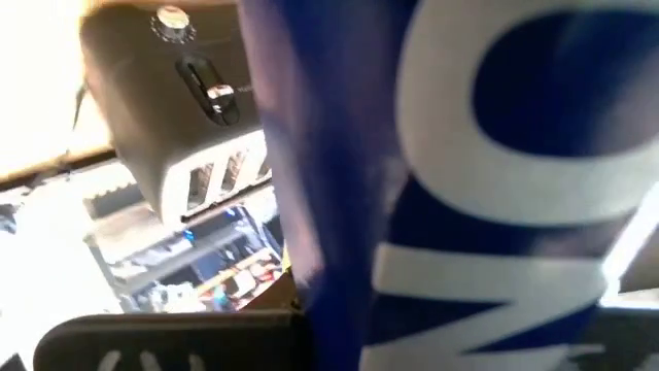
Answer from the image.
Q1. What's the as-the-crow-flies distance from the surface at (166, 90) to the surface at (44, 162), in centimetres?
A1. The distance is about 26.8 cm.

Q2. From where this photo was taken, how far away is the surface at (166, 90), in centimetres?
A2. 29.8 cm, roughly.

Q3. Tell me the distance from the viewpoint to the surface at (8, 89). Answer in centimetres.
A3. It's roughly 32.2 cm from the lens.

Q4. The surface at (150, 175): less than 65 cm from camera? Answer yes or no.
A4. yes

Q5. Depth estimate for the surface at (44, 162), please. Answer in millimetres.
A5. Estimated at 431 mm.

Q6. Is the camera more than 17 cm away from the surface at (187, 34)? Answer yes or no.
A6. yes

